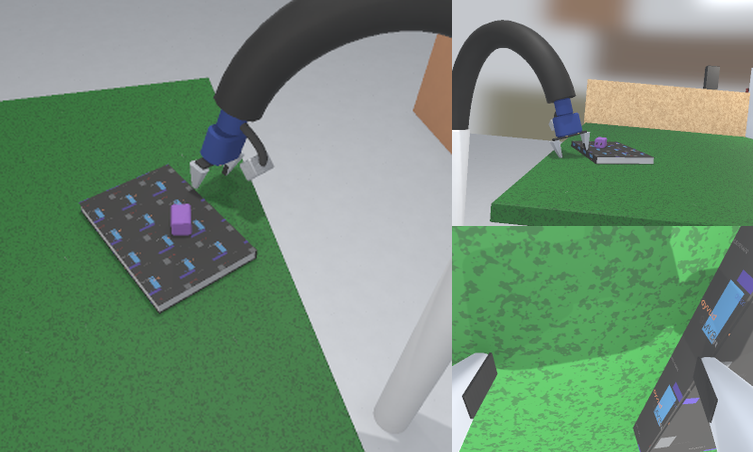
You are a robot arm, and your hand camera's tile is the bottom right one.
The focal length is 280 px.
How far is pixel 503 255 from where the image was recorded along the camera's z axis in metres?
0.073

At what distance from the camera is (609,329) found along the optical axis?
3.97 inches

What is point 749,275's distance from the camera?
7.7 cm

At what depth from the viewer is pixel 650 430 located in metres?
0.140

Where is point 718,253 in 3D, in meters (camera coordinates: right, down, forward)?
(0.037, -0.028, 0.086)

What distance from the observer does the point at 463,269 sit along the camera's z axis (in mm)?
74

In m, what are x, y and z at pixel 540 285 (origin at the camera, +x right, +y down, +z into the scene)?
(-0.018, -0.016, 0.082)

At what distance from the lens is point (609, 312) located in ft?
0.311

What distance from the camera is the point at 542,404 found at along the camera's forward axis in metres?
0.126

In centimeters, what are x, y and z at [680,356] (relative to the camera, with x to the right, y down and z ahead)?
(3.2, 0.7, 11.3)

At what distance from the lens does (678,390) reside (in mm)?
115

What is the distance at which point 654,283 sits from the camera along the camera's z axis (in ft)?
0.294
